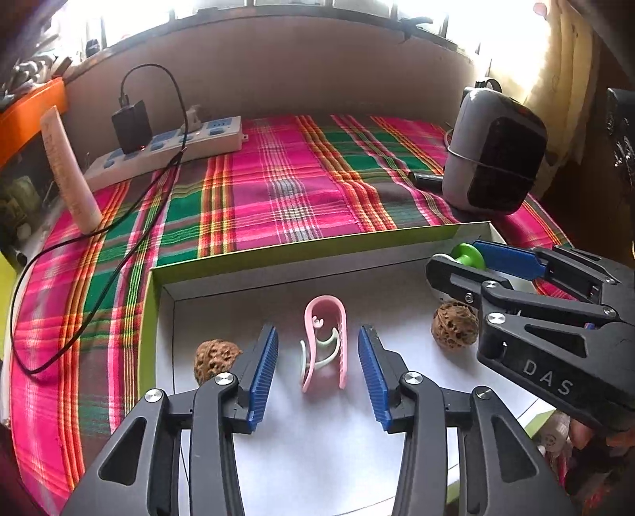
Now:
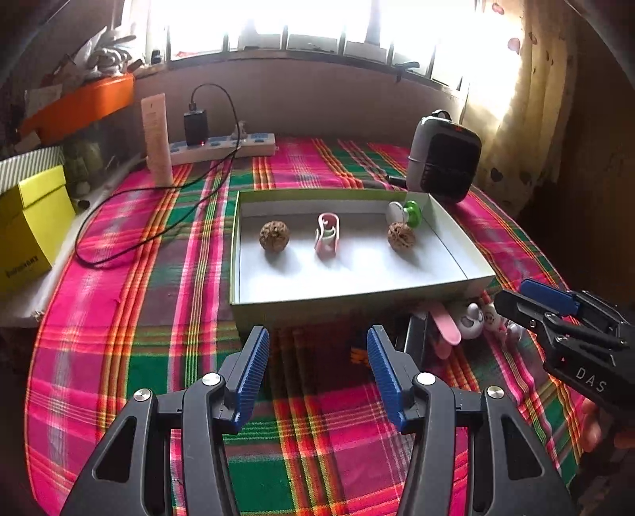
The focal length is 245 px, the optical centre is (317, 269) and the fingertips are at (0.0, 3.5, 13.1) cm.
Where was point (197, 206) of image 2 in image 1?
[120, 270]
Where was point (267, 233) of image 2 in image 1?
[203, 367]
